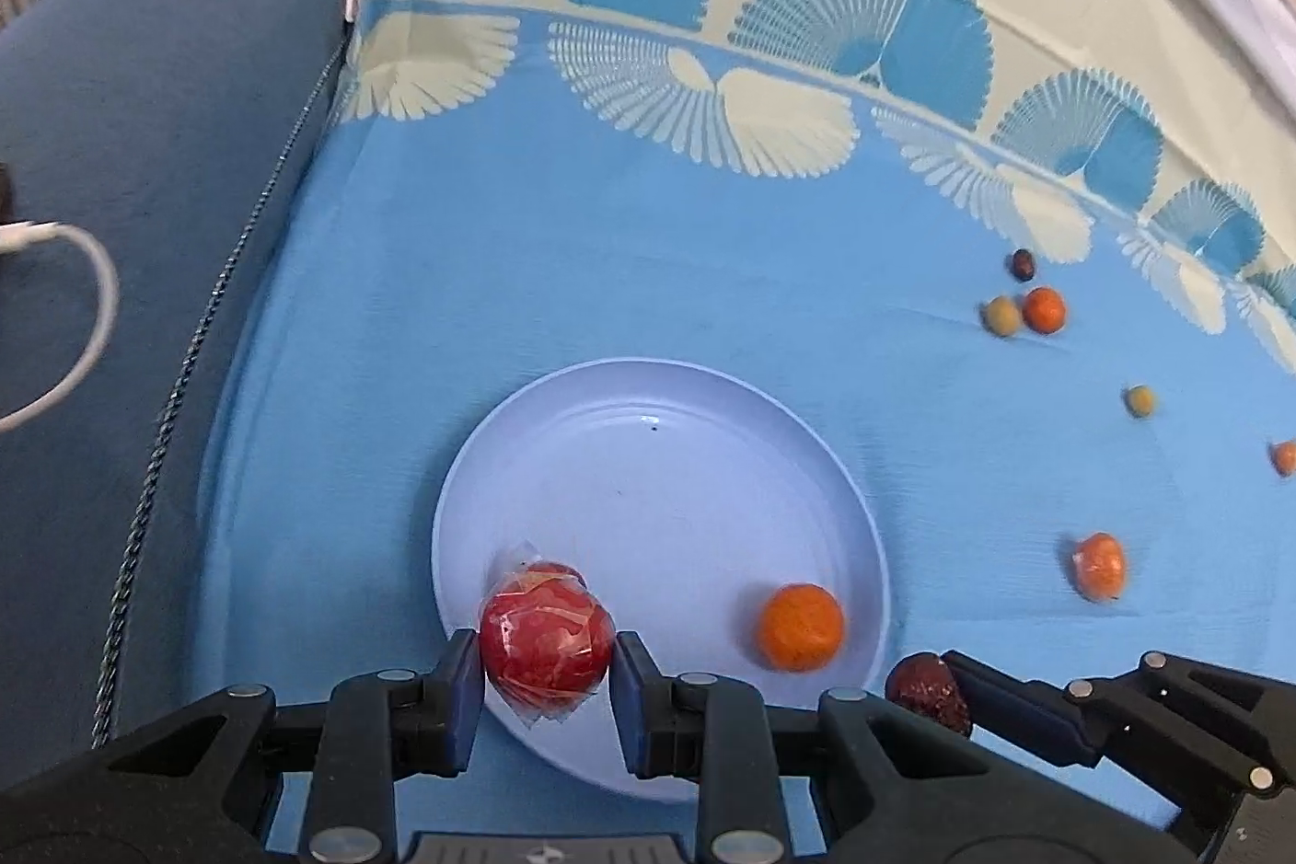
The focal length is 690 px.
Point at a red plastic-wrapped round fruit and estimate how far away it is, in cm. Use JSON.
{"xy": [548, 636], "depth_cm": 13.8}
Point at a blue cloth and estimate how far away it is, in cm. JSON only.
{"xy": [144, 104], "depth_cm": 22.0}
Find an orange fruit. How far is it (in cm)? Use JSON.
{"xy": [803, 627], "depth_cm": 25.7}
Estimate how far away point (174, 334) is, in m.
0.25
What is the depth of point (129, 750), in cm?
7.2
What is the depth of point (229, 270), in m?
0.30
